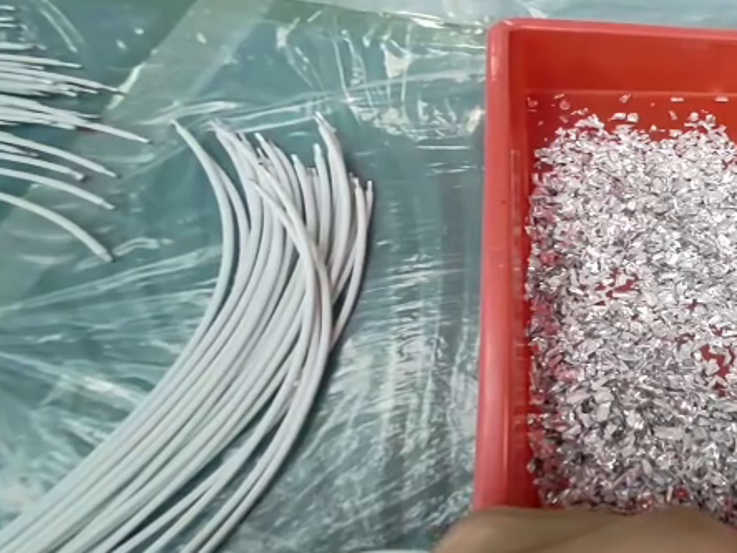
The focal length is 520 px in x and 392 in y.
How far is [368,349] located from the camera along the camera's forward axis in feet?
0.93

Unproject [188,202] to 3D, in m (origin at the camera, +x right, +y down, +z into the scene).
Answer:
(-0.082, -0.053, 0.348)

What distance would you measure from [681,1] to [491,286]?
0.35 meters

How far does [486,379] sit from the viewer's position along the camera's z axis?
0.20m

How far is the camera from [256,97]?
36.6cm

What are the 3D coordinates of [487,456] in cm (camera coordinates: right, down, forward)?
(3.7, 8.1, 19.2)

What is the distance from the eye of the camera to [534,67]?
0.30 m

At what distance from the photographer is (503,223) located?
8.72 inches

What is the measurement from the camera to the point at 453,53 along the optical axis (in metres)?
0.35

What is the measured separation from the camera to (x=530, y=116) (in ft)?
1.02

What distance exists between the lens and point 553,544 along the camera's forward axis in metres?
0.12

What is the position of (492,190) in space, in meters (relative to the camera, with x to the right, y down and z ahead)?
(0.045, -0.048, 0.231)

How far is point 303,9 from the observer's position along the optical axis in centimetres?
39.1
